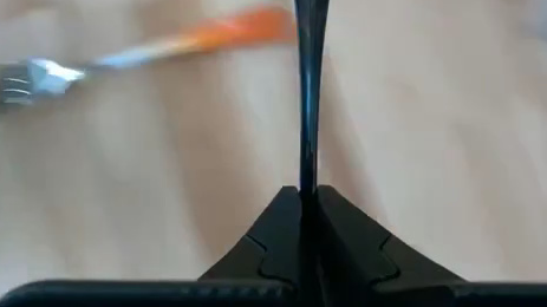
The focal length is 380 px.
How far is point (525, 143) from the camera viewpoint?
17.4 centimetres

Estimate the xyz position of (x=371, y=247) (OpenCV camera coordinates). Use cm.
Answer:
(1.8, 1.7, 7.0)

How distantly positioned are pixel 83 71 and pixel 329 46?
0.13 meters

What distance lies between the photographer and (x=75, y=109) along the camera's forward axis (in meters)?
0.20

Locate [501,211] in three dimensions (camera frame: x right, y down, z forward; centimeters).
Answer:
(10.4, 2.7, 17.4)

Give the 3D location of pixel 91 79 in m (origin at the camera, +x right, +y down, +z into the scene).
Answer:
(-0.098, -0.040, 0.204)

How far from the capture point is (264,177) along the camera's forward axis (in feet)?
0.62

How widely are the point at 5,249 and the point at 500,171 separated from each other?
252 millimetres

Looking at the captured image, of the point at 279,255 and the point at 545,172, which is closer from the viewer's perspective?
the point at 279,255

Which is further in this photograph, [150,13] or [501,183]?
[150,13]

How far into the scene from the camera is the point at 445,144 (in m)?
0.18

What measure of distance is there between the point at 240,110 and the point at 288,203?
0.11 metres

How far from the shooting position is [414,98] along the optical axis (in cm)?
18.1

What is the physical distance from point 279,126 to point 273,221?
4.38 inches

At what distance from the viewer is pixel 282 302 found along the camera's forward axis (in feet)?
0.12

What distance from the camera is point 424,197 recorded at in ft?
0.58

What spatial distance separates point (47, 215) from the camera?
0.20 m

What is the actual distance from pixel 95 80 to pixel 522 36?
0.22 m

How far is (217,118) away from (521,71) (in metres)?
0.15

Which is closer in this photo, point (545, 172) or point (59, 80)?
point (545, 172)

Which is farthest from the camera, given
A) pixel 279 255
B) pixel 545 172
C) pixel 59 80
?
pixel 59 80

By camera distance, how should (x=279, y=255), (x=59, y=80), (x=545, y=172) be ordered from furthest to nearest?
(x=59, y=80) → (x=545, y=172) → (x=279, y=255)

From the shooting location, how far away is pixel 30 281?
0.680ft
